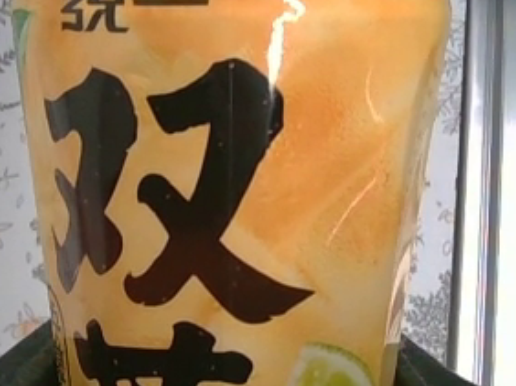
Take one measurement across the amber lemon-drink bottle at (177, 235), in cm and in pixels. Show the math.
Real size: about 5.0 cm
Edges: (41, 235), (412, 235)
Size in the image = 412 - 41 = 371 px
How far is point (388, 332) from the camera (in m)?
0.098
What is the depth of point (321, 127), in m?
0.080
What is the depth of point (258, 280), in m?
0.085
